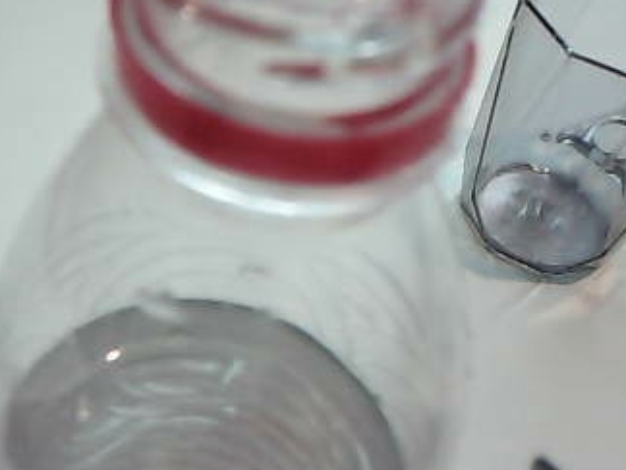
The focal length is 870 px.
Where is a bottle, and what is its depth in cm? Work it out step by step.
Location: (250, 240)
Endpoints: (35, 203), (440, 228)
Span in pixels = √((440 − 35)² + (228 − 203)²) = 406 px
True span ≈ 15.7 cm
Depth = focal length × true span / span in pixels = 870 × 15.7 / 406 = 33.6 cm
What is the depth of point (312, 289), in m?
0.318
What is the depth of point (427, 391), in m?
0.293
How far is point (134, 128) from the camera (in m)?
0.368
